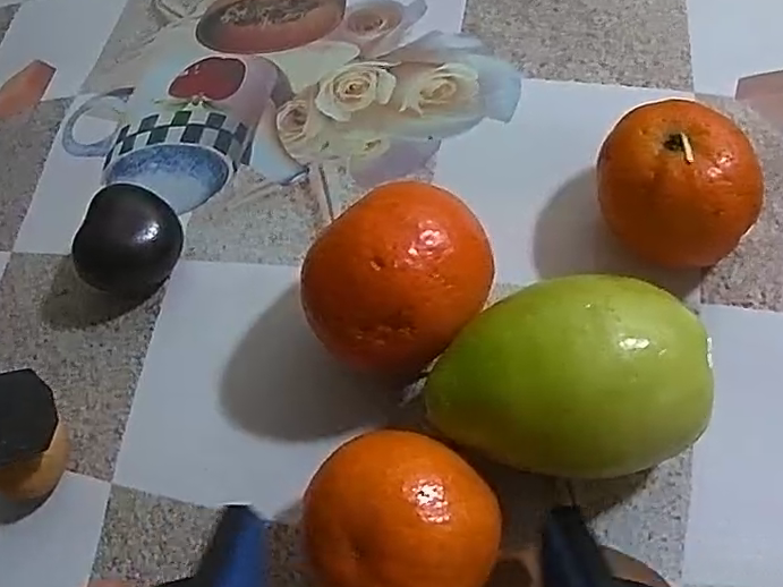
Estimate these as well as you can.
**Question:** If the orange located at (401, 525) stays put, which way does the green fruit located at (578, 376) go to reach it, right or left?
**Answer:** left

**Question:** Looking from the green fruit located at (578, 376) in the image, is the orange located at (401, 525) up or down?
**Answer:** down

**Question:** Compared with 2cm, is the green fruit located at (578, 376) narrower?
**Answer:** No.

